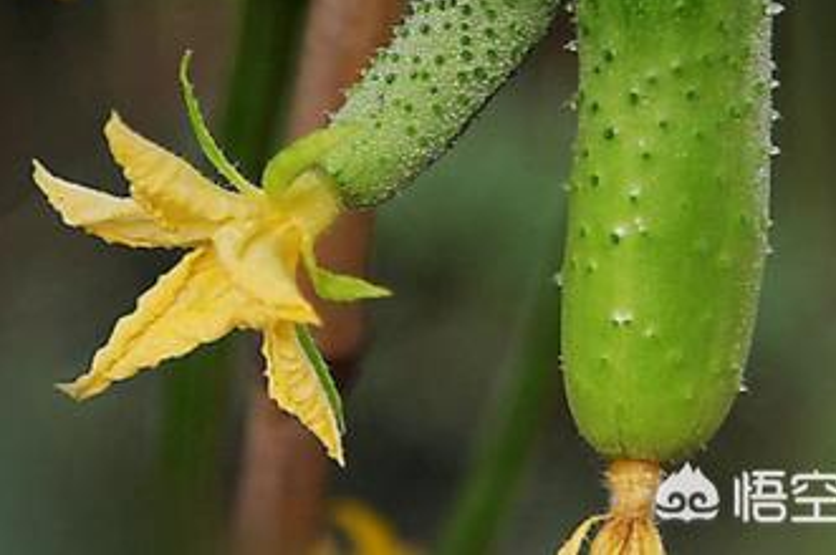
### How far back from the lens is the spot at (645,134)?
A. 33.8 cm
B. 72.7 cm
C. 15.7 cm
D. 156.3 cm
A

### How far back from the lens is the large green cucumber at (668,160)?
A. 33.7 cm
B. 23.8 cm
A

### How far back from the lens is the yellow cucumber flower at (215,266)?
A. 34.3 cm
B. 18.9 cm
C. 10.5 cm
A

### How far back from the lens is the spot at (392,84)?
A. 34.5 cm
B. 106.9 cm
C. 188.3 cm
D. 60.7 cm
A

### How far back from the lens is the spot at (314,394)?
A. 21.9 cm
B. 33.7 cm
B

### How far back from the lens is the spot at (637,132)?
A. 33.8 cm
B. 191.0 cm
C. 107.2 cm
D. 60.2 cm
A

